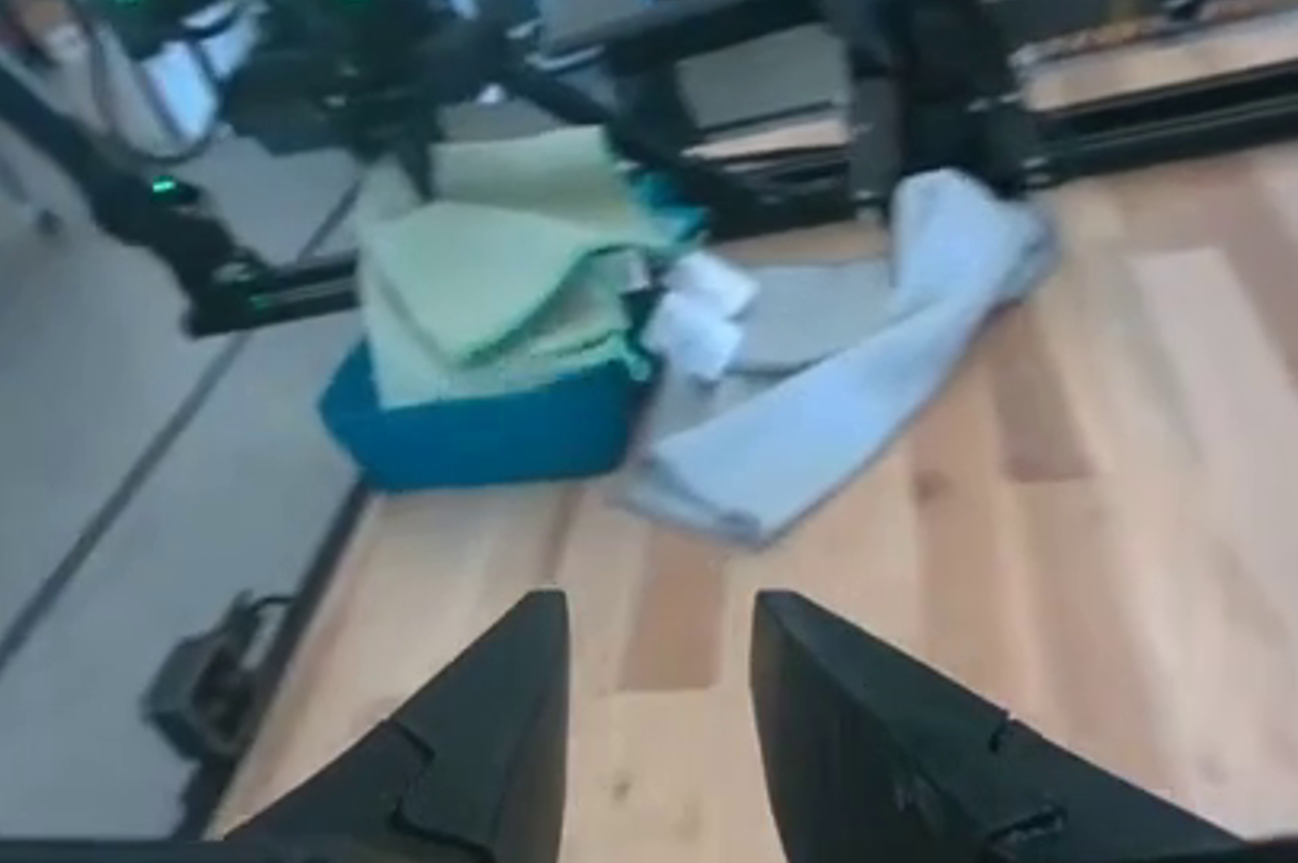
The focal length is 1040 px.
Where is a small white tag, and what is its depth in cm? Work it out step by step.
Position in the image: (708, 279)
Endpoints: (675, 262), (748, 301)
Size in pixels = sqrt((748 - 675)**2 + (301 - 262)**2) = 83 px
Actual size ~ 5.0 cm
Distance from the camera = focal length * actual size / size in pixels = 1040 * 5.0 / 83 = 62.7 cm
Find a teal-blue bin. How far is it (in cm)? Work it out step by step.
Position in the image: (545, 433)
Endpoints: (320, 413), (632, 436)
Size in pixels = sqrt((632 - 320)**2 + (436 - 413)**2) = 313 px
Actual size ~ 18.2 cm
Distance from the camera = focal length * actual size / size in pixels = 1040 * 18.2 / 313 = 60.5 cm
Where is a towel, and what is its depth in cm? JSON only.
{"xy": [765, 439], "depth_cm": 53.9}
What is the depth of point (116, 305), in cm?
354.5
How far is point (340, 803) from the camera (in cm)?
6.3
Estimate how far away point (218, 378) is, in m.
2.887
